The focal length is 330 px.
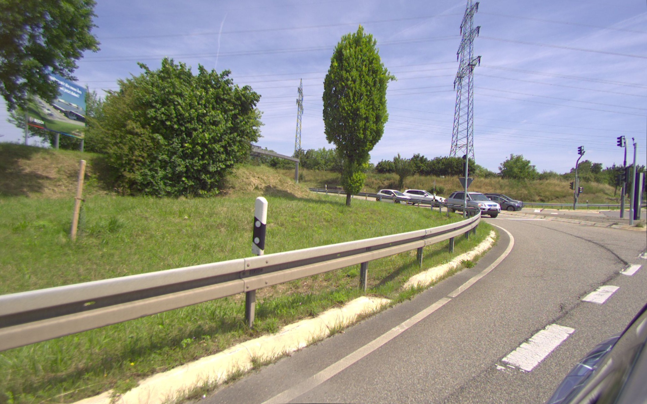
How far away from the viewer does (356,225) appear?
39.1ft

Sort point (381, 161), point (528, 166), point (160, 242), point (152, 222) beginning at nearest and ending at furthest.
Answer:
point (160, 242)
point (152, 222)
point (528, 166)
point (381, 161)

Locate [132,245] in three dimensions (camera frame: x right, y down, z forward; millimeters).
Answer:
(-3681, 904, 6610)

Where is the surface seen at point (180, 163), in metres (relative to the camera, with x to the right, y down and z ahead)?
(-5.21, -1.25, 12.55)

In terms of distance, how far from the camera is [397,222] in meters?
14.4

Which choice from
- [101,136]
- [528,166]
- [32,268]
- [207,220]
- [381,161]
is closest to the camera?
[32,268]

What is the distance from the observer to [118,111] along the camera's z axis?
12.0m

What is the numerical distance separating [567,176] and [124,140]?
235 ft

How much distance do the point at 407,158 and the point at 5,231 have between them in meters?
61.1

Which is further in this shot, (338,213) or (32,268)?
(338,213)

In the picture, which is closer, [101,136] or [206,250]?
[206,250]

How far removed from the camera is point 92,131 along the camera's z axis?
11.7m

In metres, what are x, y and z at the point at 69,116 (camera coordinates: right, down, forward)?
(-14.42, -4.53, 19.30)

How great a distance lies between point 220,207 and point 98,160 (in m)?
6.91

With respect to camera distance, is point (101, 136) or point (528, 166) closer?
point (101, 136)

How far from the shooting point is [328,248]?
332 inches

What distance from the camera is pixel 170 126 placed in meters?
12.6

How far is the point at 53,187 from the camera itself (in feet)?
37.0

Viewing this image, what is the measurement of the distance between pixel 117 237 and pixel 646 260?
1238 cm

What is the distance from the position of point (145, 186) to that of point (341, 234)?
7.55 metres

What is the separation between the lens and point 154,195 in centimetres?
1254

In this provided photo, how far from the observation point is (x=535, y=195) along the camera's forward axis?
53976mm

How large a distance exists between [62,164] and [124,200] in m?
3.88
